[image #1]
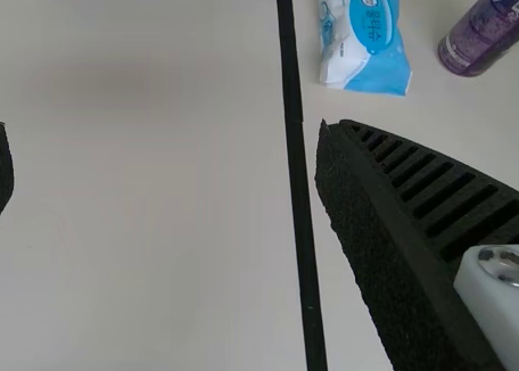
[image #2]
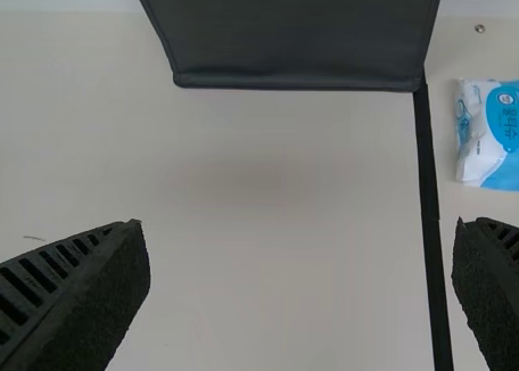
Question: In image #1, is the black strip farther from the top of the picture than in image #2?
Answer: no

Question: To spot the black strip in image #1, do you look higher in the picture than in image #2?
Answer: yes

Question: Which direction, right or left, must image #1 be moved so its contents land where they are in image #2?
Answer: right

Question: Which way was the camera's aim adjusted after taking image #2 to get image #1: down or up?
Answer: down

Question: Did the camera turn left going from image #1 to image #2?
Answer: yes

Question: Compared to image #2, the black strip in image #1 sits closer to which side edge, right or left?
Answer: left

